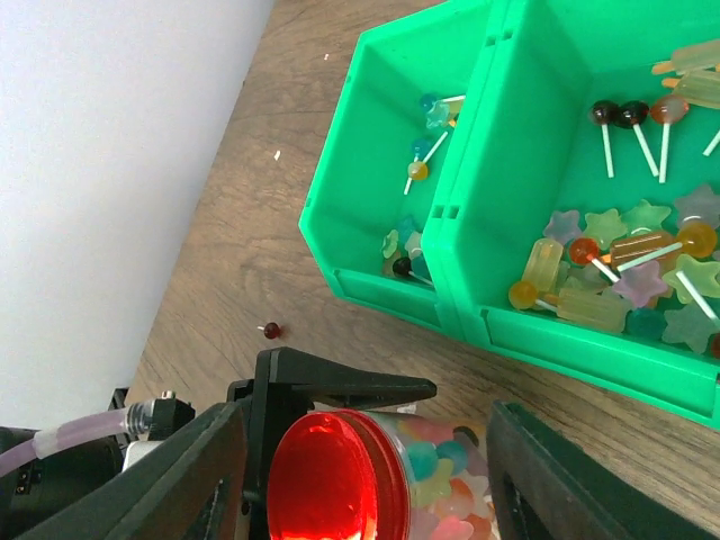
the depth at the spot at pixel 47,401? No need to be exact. 66 centimeters.
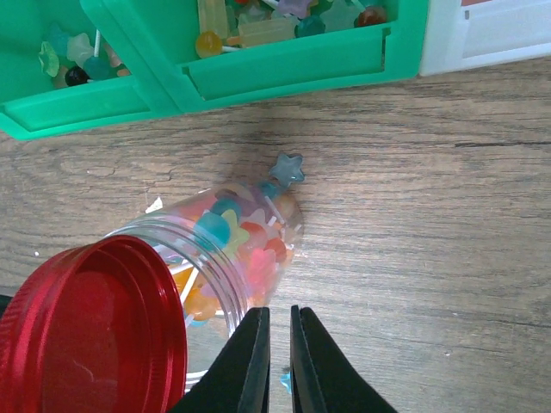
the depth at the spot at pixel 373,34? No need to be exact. 14 centimeters.
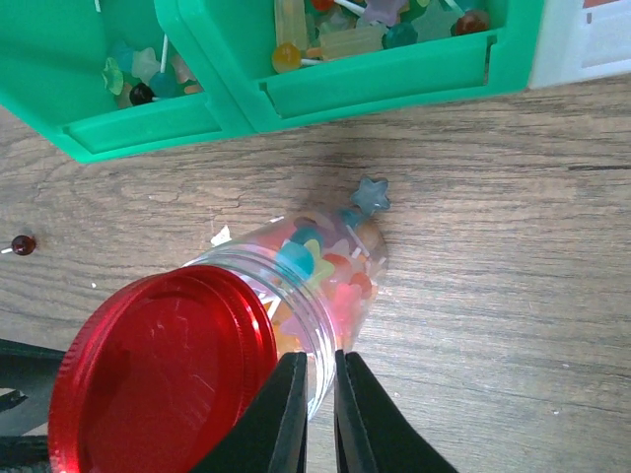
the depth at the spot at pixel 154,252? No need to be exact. 27 centimeters.
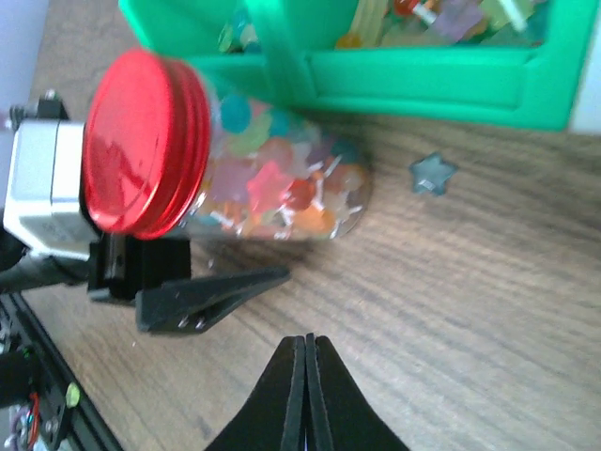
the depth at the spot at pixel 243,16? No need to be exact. 27 centimeters.
